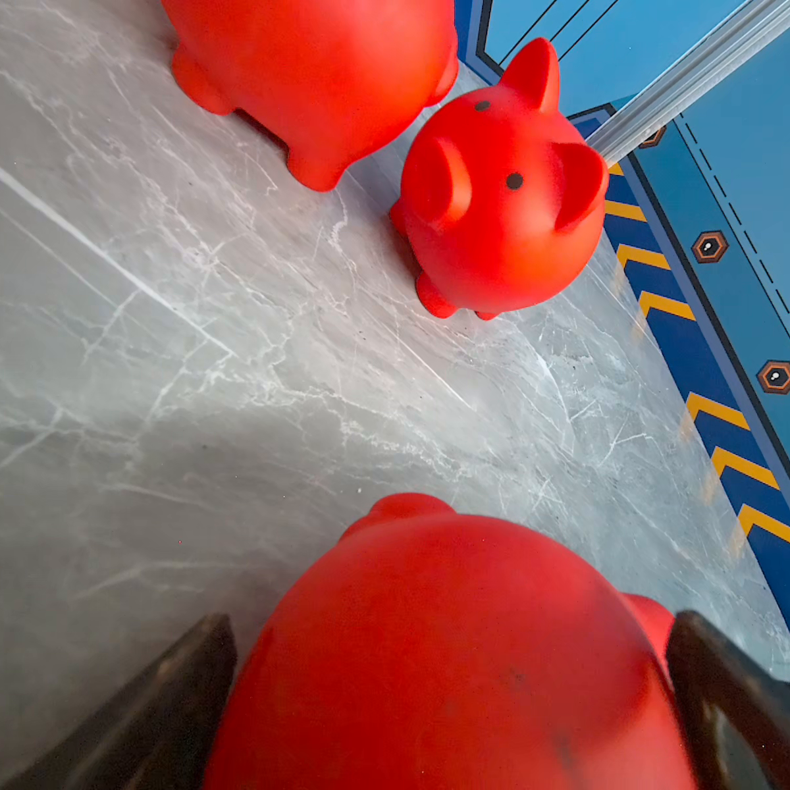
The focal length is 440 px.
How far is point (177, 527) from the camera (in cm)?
11.3
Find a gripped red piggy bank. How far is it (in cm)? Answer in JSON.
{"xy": [496, 212], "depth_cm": 18.9}
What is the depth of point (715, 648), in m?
0.082
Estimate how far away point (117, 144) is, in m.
0.137
